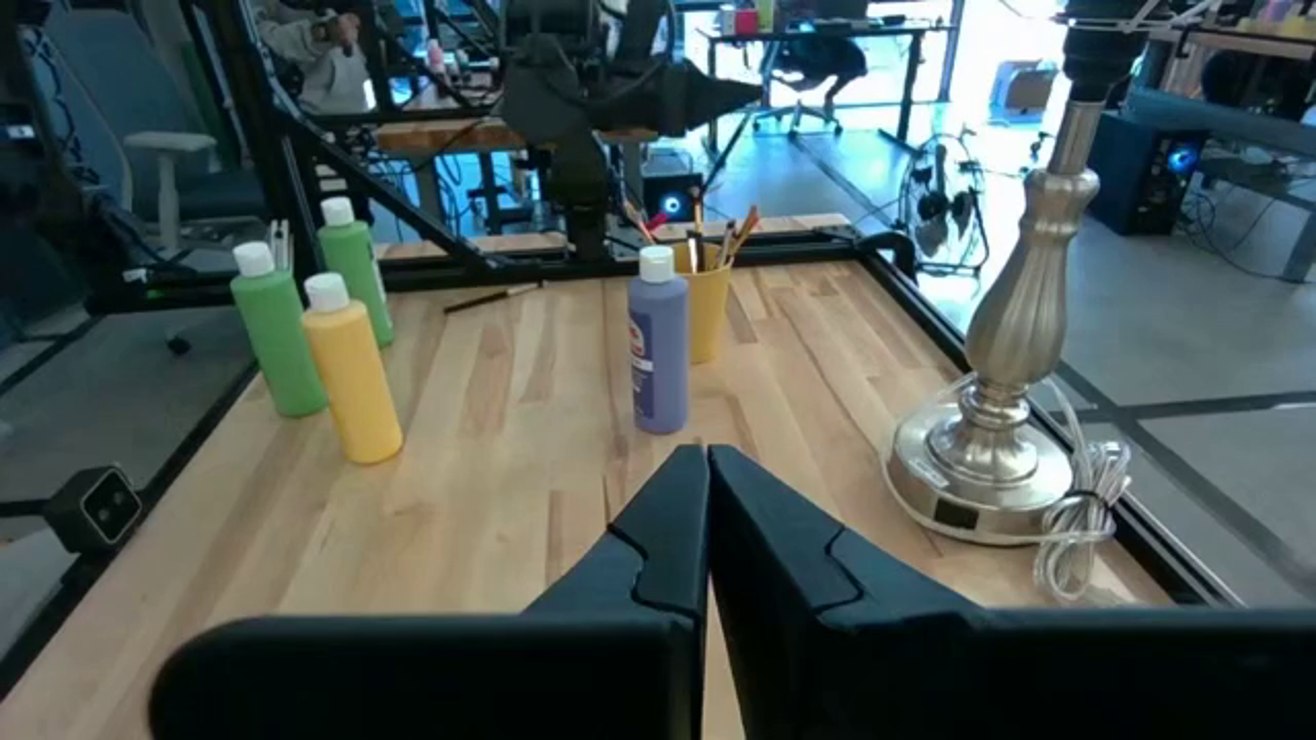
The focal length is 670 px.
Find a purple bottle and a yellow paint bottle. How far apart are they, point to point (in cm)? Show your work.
Purple bottle: at (661, 290), depth ≈ 52.7 cm
Yellow paint bottle: at (336, 321), depth ≈ 50.1 cm
Gap in the image plane ≈ 24.6 cm
Depth gap = 52.7 − 50.1 = 2.6 cm
Distance = √(gap in the image plane² + depth gap²) = √(24.6² + 2.6²) = 24.7 cm
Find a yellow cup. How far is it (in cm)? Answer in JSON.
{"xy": [710, 284], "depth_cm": 64.2}
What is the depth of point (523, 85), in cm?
49.2
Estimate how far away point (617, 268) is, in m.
0.887
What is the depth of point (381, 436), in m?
0.564
